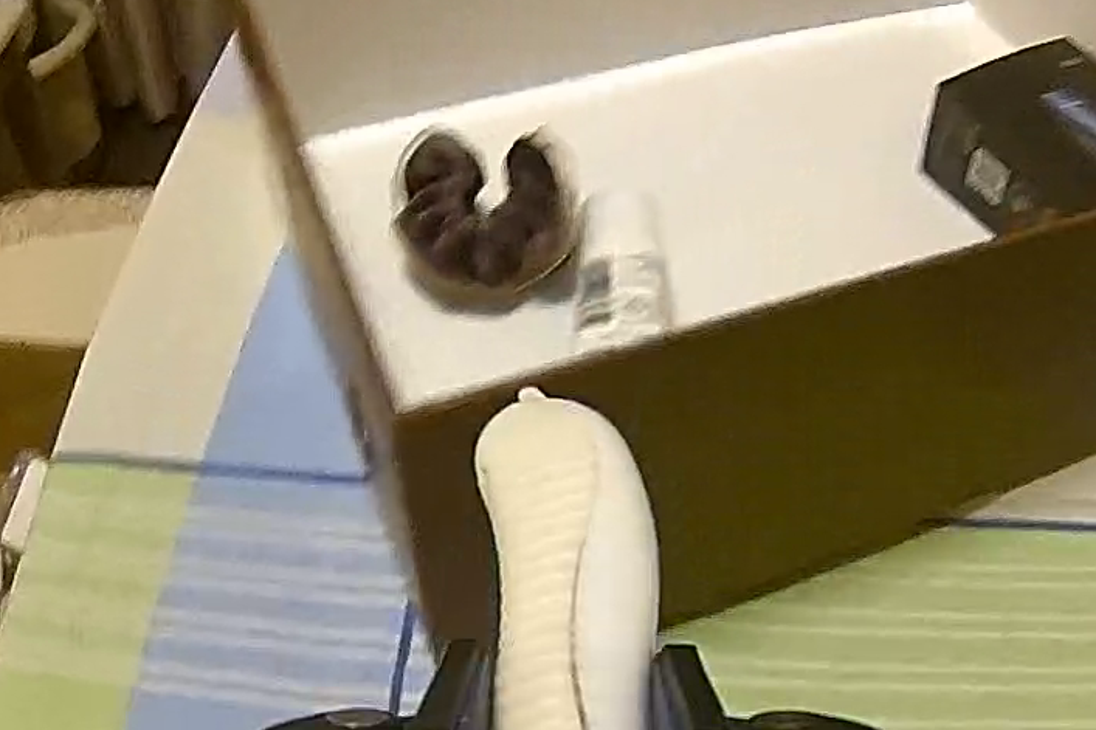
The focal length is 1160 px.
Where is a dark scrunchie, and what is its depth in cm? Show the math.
Pixel: (489, 220)
Edges: (396, 217), (576, 223)
Span in the image = √((576 - 396)² + (223 - 217)²) = 180 px
True span ≈ 5.7 cm
Depth = focal length · true span / span in the image = 1160 · 5.7 / 180 = 36.7 cm
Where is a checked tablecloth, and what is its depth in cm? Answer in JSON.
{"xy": [977, 639], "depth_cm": 30.5}
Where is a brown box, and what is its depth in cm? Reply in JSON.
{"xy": [899, 453], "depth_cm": 28.4}
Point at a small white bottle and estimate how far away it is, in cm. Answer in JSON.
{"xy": [623, 267], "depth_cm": 35.6}
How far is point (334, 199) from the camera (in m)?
0.41
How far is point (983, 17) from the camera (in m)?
0.50
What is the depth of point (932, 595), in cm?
31.5
